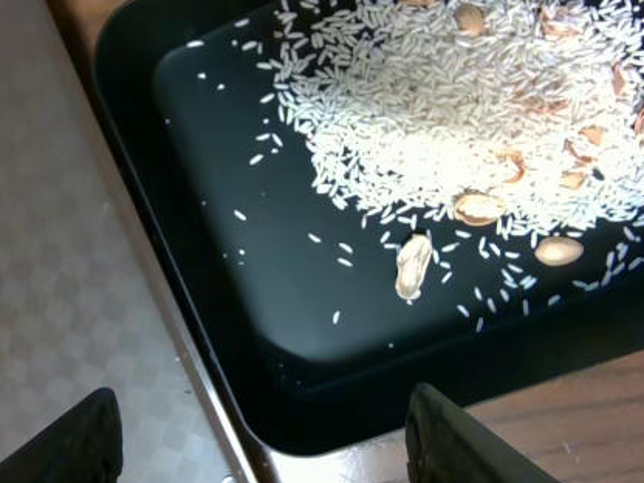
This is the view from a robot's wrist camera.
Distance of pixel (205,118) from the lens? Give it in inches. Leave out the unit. 8.6
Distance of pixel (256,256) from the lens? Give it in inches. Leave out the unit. 8.9
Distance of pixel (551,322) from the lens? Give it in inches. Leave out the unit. 8.8
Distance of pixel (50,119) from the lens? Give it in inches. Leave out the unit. 8.5
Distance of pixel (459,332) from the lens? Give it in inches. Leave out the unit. 9.1
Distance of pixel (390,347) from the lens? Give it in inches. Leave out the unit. 9.1
